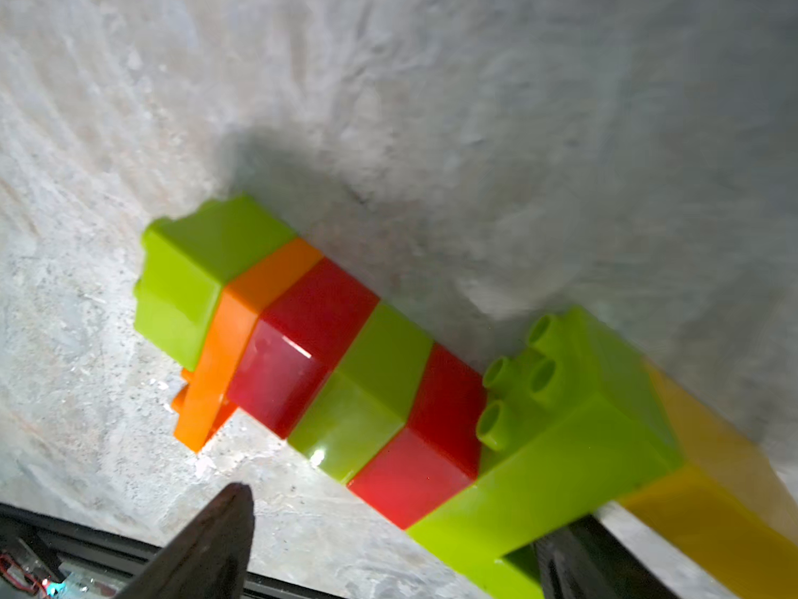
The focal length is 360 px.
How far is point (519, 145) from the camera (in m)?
0.075
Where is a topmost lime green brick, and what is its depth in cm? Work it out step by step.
Position in the image: (205, 247)
Edge pixels: (143, 334), (247, 197)
Apparent span = √((247 − 143)² + (334 − 197)²) = 172 px
Physical span ≈ 4.2 cm
Depth = focal length × physical span ÷ apparent span = 360 × 4.2 ÷ 172 = 8.8 cm
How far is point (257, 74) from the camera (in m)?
0.084
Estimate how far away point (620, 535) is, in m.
0.119
